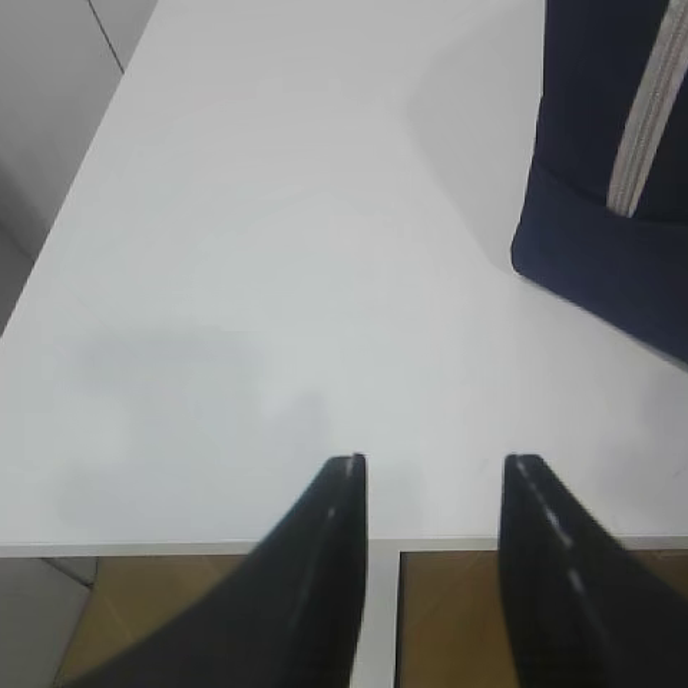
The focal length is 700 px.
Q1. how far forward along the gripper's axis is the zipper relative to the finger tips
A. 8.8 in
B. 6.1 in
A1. B. 6.1 in

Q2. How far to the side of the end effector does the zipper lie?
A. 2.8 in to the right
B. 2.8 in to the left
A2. A. 2.8 in to the right

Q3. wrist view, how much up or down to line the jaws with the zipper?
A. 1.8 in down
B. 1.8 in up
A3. B. 1.8 in up

